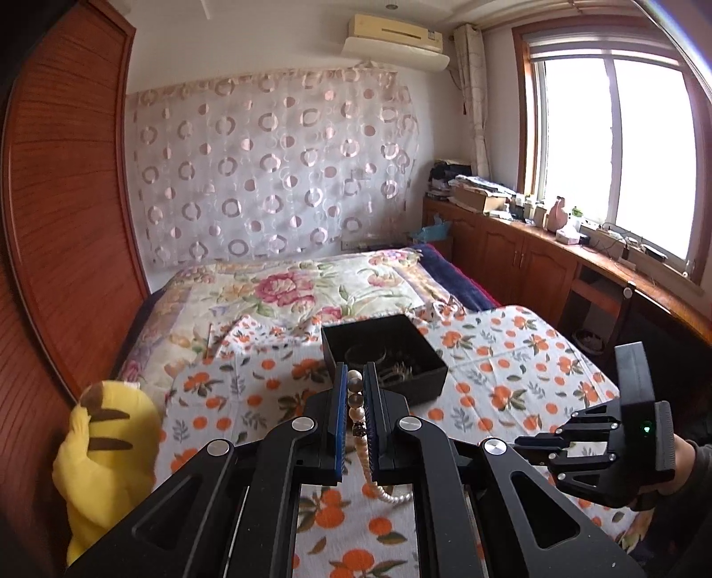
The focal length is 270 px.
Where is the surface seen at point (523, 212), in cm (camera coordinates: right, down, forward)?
(119.6, -64.8, 161.7)

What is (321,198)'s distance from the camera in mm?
2023

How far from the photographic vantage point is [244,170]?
67.79 inches

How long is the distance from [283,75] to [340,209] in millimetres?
1208

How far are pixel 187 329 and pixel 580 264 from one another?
1.746 metres

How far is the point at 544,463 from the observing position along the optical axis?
175 mm

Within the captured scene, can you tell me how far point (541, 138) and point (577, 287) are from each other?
1.253 m

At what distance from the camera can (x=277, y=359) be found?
39.7 cm

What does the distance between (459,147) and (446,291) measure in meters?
1.750

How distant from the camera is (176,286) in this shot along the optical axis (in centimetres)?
111.2

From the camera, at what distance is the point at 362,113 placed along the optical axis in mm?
1752

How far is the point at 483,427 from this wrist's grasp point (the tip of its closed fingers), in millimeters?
250

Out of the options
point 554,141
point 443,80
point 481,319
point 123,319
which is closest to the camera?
point 481,319

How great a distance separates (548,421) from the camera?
0.274m

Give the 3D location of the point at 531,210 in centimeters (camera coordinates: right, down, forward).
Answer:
(122.8, -64.0, 154.3)

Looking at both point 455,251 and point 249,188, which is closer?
point 249,188

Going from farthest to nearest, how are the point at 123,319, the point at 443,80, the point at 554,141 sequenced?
the point at 443,80 > the point at 554,141 > the point at 123,319

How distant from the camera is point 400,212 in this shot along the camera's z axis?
2233 millimetres

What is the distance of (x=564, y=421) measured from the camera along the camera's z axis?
0.267m

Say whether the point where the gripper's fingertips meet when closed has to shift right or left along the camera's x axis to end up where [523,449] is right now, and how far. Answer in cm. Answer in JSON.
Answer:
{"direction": "right", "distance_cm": 16.6}

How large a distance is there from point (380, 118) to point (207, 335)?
6.491ft

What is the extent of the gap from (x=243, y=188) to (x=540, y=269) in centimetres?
204.5

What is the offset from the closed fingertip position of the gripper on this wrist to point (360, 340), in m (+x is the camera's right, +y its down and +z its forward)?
(0.007, 0.021, 0.268)

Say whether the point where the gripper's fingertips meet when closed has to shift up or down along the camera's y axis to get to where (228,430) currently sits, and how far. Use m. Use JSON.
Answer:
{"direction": "down", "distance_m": 0.120}

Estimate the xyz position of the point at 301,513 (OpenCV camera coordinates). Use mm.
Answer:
(-52, 202, 201)

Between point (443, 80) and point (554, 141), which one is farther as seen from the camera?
point (443, 80)
